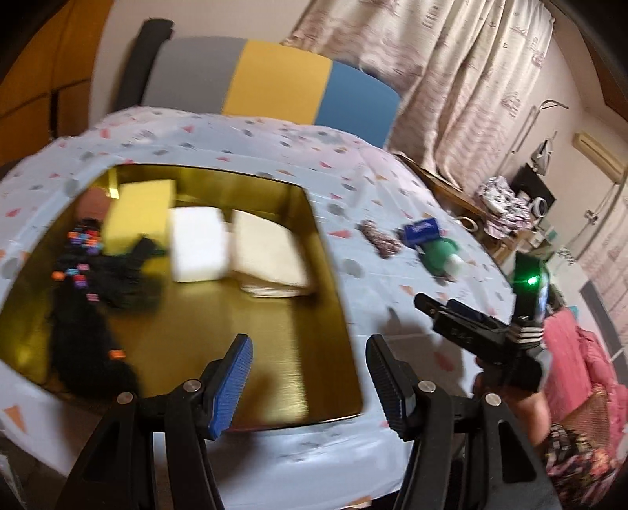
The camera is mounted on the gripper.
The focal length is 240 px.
Query: From the cluttered side shelf seen at column 506, row 204, how far is the yellow sponge seen at column 137, row 212?
A: 950.7 cm B: 433.6 cm C: 197.8 cm D: 90.2 cm
Result: C
Query: Which sits in front relative to the camera, the cluttered side shelf seen at column 506, row 204 or the white sponge seen at column 198, row 243?
A: the cluttered side shelf B: the white sponge
Result: B
Query: Is the point at column 299, row 356 nearer than 9.5 cm to the camera or not?
A: No B: Yes
Result: A
Query: What's the camera's distance to the gold tray seen at column 275, row 345?
A: 19.3 cm B: 33.6 cm
Result: A
Query: Which one is deeper in the image, the yellow sponge seen at column 137, row 212 or the point at column 408, row 326?
A: the yellow sponge seen at column 137, row 212 B: the point at column 408, row 326
Result: B
Query: From the camera, how far is the point at column 258, row 332?
A: 9.1 cm B: 42.0 cm C: 19.6 cm
Result: C
